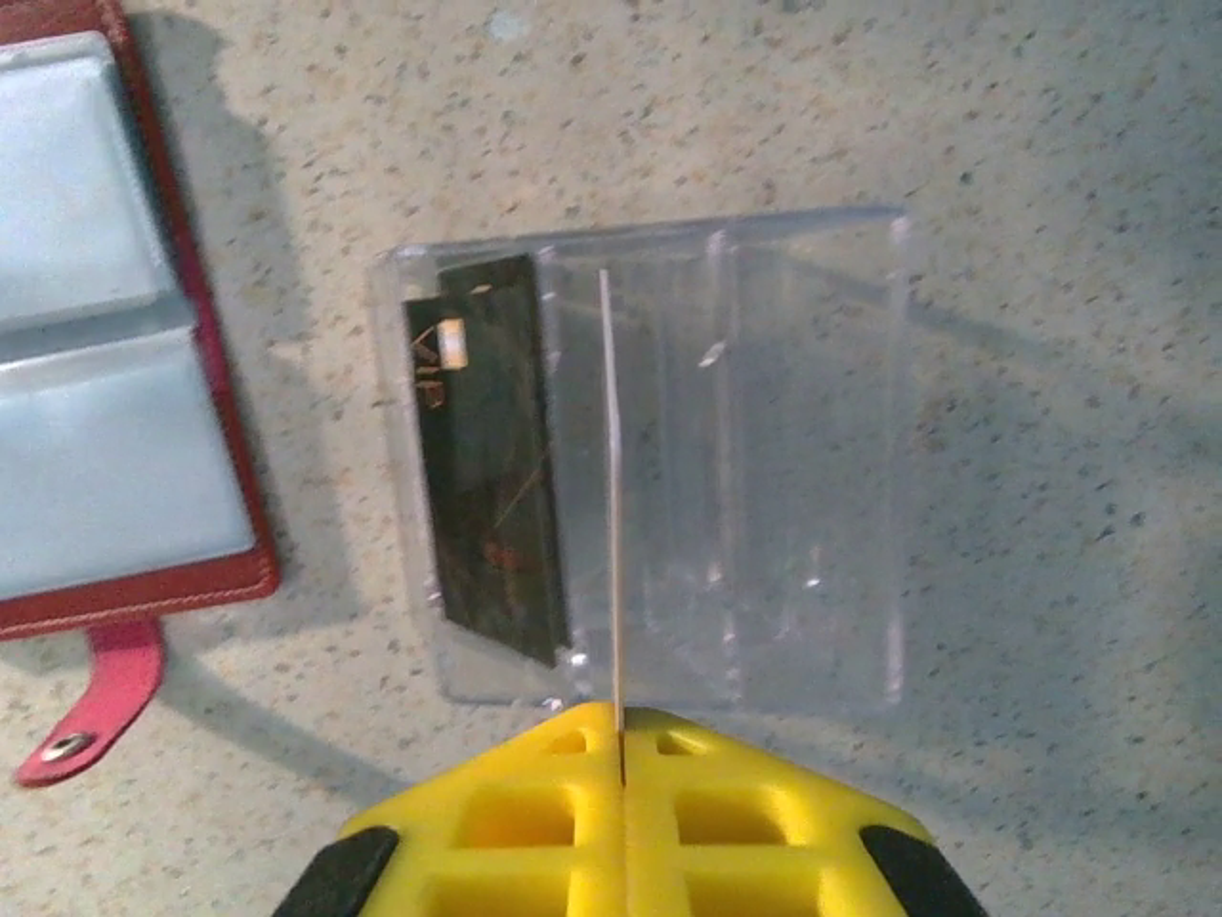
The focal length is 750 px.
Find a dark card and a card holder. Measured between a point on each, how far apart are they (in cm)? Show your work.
Dark card: at (478, 348), depth ≈ 16.5 cm
Card holder: at (134, 520), depth ≈ 20.2 cm
Gap across the image ≈ 10.9 cm
Depth gap = 20.2 - 16.5 = 3.7 cm
Total distance = √(gap across the image² + depth gap²) = √(10.9² + 3.7²) = 11.5 cm
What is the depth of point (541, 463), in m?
0.159
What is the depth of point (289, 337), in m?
0.200
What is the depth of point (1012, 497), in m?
0.212
